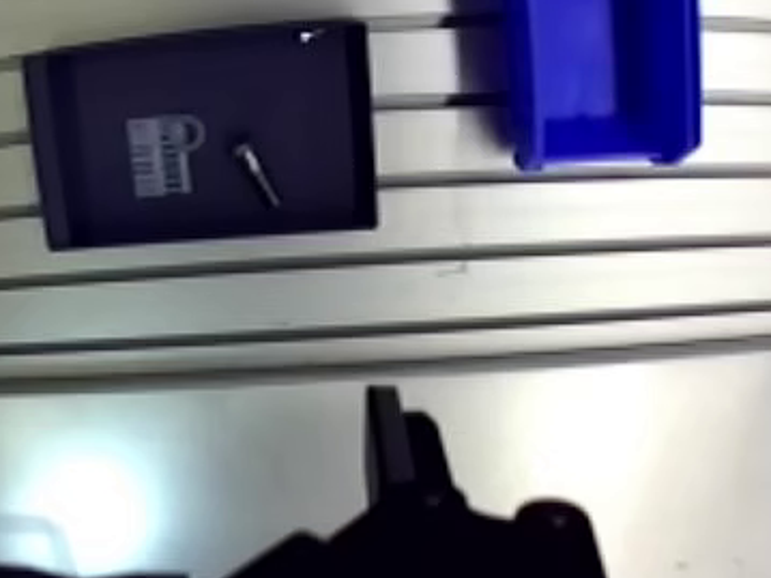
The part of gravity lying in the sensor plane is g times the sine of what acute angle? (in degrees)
Approximately 18°.
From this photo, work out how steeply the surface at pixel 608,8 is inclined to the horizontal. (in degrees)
Approximately 1°.
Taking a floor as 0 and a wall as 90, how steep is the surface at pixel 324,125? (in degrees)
Approximately 1°.
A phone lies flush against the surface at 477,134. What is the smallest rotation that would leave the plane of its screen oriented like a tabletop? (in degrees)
Approximately 0°.
